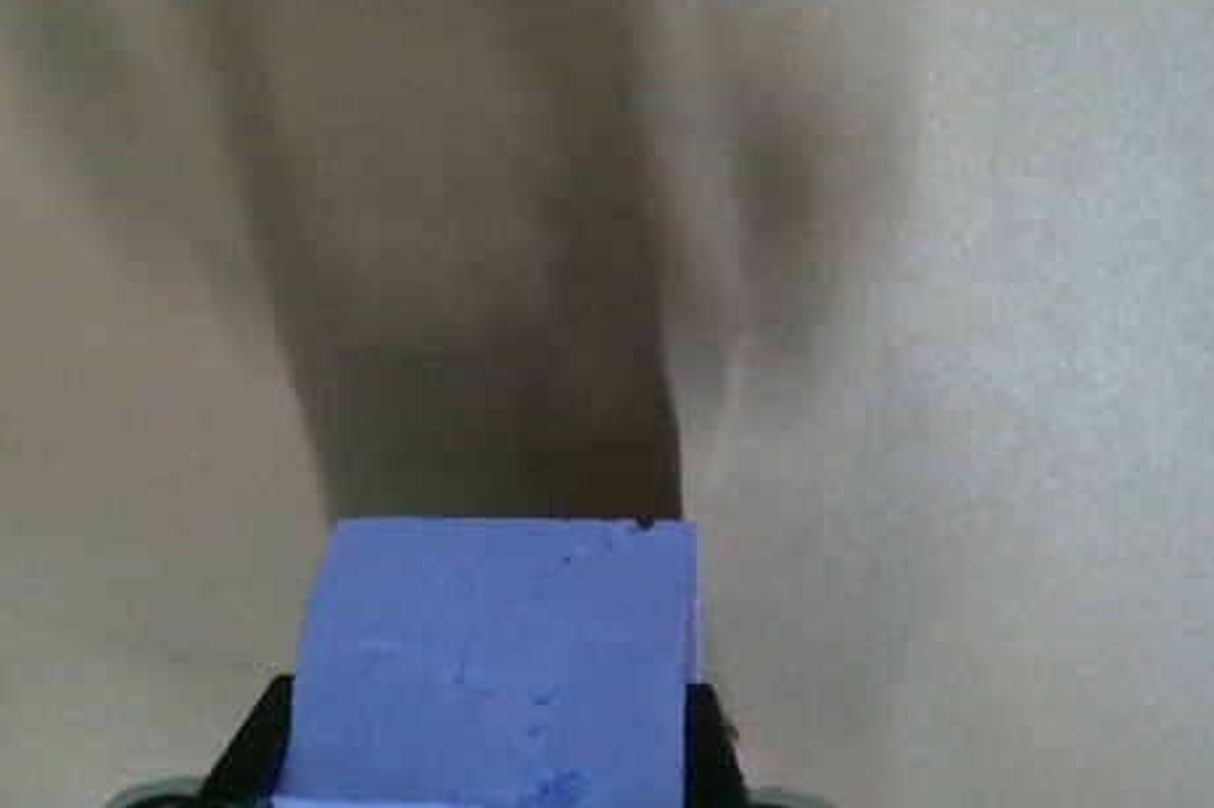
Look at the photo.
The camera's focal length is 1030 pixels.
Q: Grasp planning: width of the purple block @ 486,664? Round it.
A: Something like 0.06 m.
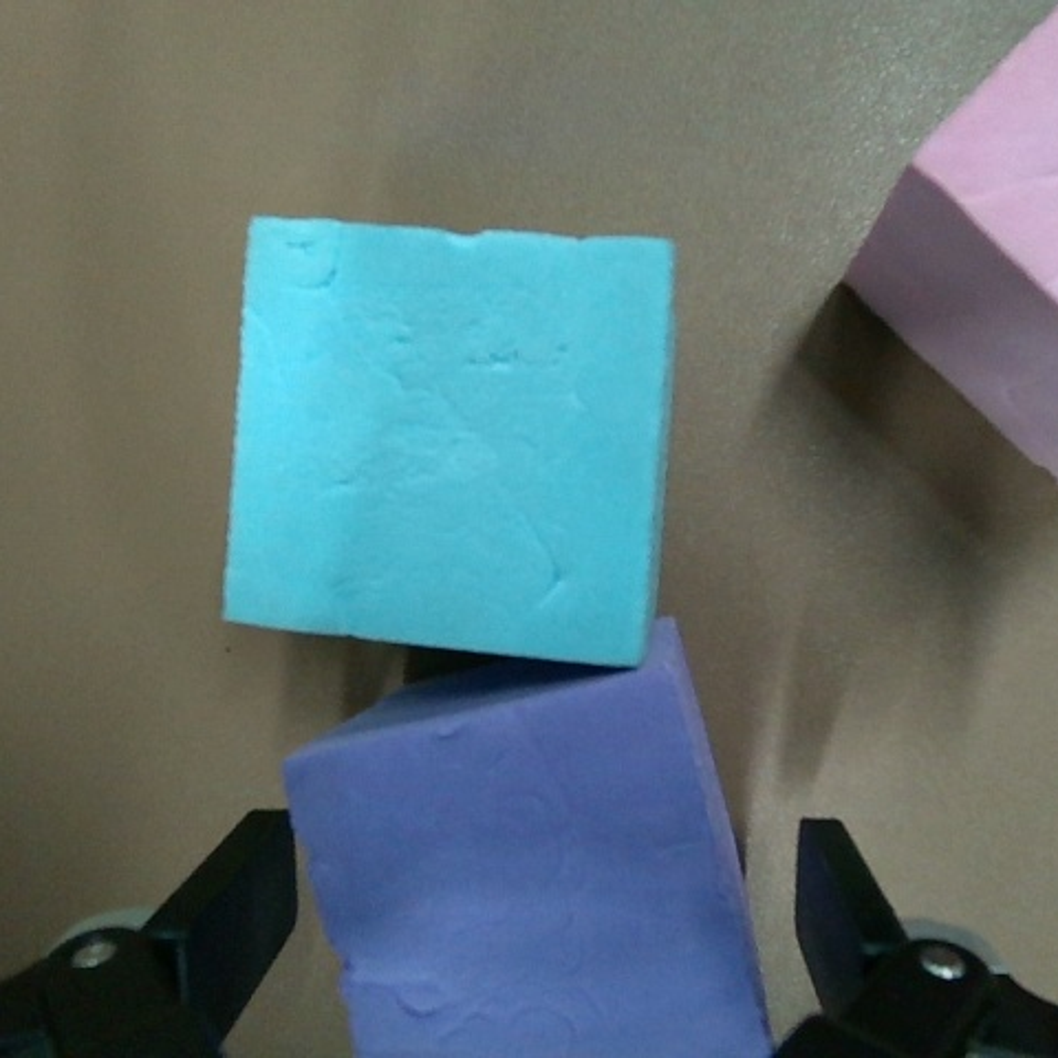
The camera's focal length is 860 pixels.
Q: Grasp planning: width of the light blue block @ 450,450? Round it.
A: Something like 0.06 m.
